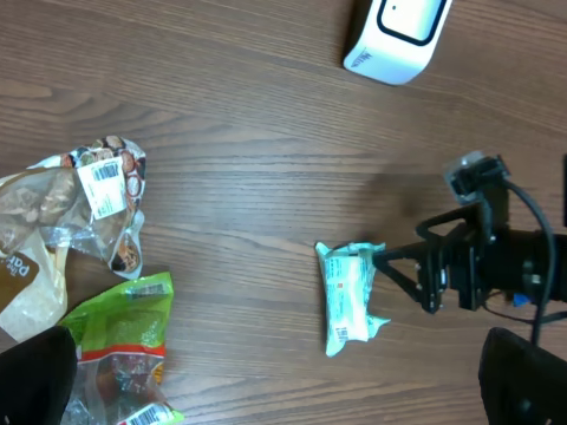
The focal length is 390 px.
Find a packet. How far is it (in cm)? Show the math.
Location: (347, 267)
Endpoints: (350, 244), (356, 339)
Size in the image = sqrt((356 - 350)**2 + (339 - 244)**2) = 95 px
Physical size ~ 11.4 cm
Distance = focal length * physical size / size in the image = 390 * 11.4 / 95 = 46.8 cm
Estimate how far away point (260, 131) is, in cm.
44.6
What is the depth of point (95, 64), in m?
0.40
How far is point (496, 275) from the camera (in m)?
0.34
